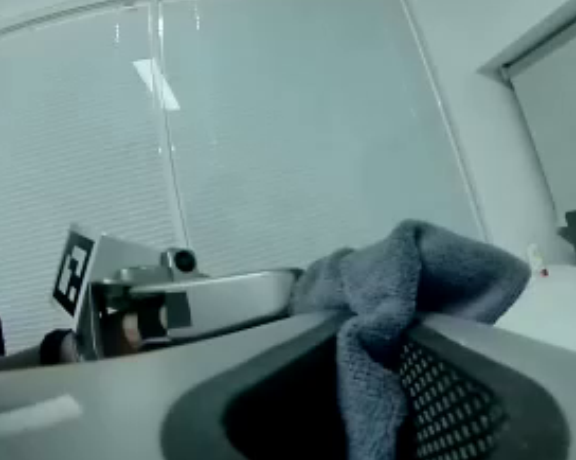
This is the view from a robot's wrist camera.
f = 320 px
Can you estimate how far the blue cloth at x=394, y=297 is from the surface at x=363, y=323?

About 1.3 cm

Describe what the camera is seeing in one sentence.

A grey-blue cloth hangs over the rim of a light-coloured container with a dark opening, next to a metallic mechanism with a marker on it, with large blind-covered panes behind.

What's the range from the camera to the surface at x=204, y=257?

About 104.2 cm

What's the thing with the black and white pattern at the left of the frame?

It's a square fiducial-style marker on a tilted panel.

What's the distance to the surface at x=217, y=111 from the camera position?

About 102.7 cm

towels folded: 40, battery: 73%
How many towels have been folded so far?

40 towels have been folded so far.

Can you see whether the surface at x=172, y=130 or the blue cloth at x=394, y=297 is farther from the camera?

The surface at x=172, y=130

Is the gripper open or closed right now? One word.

Closed

